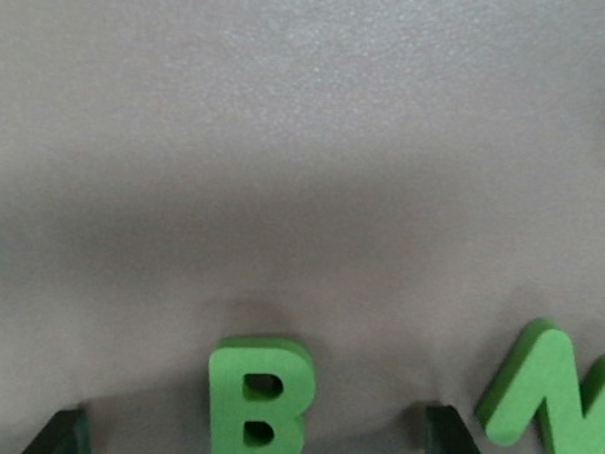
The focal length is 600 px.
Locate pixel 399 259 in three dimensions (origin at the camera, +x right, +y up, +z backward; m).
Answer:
(0.023, -0.008, -0.143)

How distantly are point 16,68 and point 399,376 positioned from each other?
0.12 metres

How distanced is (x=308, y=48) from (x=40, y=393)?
0.346 feet

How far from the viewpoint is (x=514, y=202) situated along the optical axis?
0.14 m

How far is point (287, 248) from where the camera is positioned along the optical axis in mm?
142

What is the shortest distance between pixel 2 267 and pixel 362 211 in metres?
0.09

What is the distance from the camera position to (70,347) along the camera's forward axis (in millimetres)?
145

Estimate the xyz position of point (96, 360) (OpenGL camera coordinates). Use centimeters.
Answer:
(-5.0, -3.3, -14.6)

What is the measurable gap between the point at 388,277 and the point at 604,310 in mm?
54

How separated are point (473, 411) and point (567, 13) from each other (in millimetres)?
98

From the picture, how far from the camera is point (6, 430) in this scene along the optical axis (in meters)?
0.15

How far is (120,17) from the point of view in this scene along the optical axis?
0.432 ft

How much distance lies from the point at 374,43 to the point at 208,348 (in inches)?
3.24

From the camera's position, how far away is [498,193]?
0.462 feet

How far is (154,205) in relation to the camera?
0.457 ft

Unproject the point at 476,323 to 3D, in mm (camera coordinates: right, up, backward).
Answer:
(42, -24, -147)

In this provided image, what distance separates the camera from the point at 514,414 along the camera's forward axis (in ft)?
0.47

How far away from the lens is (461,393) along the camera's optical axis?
15.0 cm
